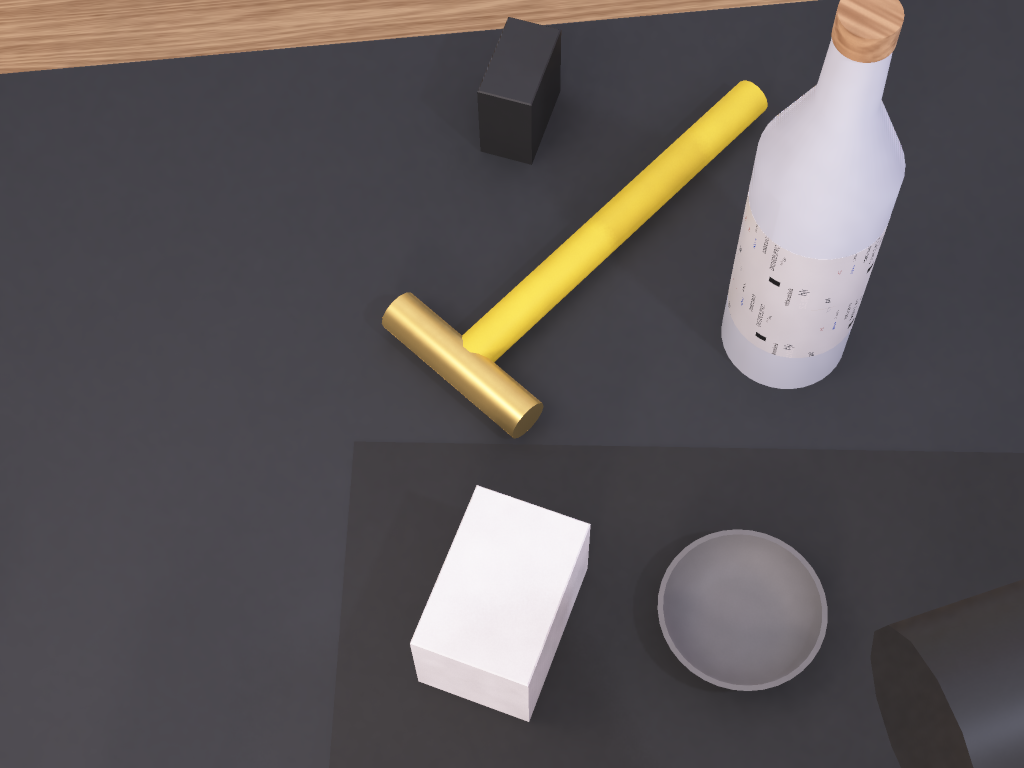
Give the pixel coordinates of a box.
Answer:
(519,90)

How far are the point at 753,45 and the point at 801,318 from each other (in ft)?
0.901

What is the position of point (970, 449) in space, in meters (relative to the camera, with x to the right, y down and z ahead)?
(0.271, 0.039, 0.972)

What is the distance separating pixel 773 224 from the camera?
85.2 cm

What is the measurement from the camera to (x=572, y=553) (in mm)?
872

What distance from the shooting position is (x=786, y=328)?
3.042 feet

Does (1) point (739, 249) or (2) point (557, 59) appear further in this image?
(2) point (557, 59)

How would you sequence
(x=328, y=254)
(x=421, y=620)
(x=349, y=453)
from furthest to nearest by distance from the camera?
(x=328, y=254) > (x=349, y=453) > (x=421, y=620)

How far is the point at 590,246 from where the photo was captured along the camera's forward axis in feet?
3.315

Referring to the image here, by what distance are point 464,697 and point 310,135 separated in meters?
0.395

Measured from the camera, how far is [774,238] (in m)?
0.860

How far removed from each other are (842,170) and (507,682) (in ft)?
1.016

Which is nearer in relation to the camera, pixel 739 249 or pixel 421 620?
pixel 421 620

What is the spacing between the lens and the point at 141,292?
103.0cm

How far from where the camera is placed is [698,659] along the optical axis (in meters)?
0.905

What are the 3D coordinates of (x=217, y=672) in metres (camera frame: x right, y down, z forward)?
(-0.165, 0.161, 0.917)

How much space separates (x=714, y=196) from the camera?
1055mm

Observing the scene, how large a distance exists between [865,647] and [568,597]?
6.76 inches
